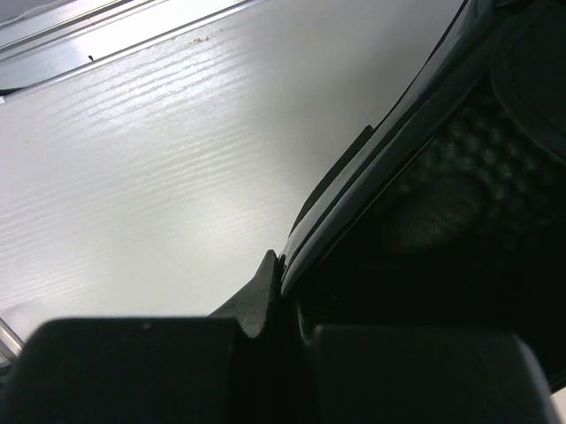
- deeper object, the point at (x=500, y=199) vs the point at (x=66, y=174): The point at (x=66, y=174).
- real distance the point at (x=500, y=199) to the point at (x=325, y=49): 0.123 m.
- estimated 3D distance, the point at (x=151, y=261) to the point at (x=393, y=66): 0.203 m.
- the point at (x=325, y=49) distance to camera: 0.197 m.
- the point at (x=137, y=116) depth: 0.203 m.
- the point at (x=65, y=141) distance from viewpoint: 0.206 m.
